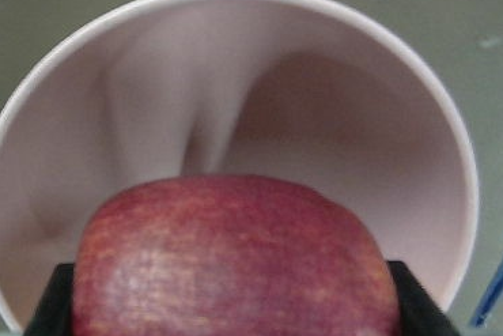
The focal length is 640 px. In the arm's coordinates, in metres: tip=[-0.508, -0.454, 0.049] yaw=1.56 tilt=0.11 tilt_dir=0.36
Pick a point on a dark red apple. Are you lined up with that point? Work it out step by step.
Dark red apple: at (231, 320)
Spot straight below the gripper: (228, 294)
Error right in the image ≈ -0.002 m
Error up in the image ≈ 0.017 m (measured in the arm's xy plane; from this camera angle, the point appears below the landing spot)
Image right, in the arm's axes = (cos(yaw), sin(yaw)) = (cos(1.56), sin(1.56)) = (0.011, 1.000)
Image up, in the arm's axes = (-sin(yaw), cos(yaw)) = (-1.000, 0.011)
Move = error right · image right + error up · image up = -0.002 · (0.011, 1.000) + 0.017 · (-1.000, 0.011) = (-0.017, -0.002) m
Goal = tip + move = (-0.508, -0.454) + (-0.017, -0.002) = (-0.525, -0.456) m
Length of the move = √((-0.017)² + (-0.002)²) = 0.017 m
Lined up (within 0.02 m)? 0.017 < 0.02, so yes
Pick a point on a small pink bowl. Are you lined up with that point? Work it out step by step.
Small pink bowl: at (144, 89)
Spot straight below the gripper: (228, 294)
Error right in the image ≈ -0.020 m
Error up in the image ≈ 0.042 m
Image right, in the arm's axes = (cos(yaw), sin(yaw)) = (cos(1.56), sin(1.56)) = (0.011, 1.000)
Image up, in the arm's axes = (-sin(yaw), cos(yaw)) = (-1.000, 0.011)
Move = error right · image right + error up · image up = -0.020 · (0.011, 1.000) + 0.042 · (-1.000, 0.011) = (-0.042, -0.020) m
Goal = tip + move = (-0.508, -0.454) + (-0.042, -0.020) = (-0.550, -0.474) m
Length of the move = √((-0.042)² + (-0.020)²) = 0.047 m
Lined up (within 0.02 m)? 0.047 ≥ 0.02, so no
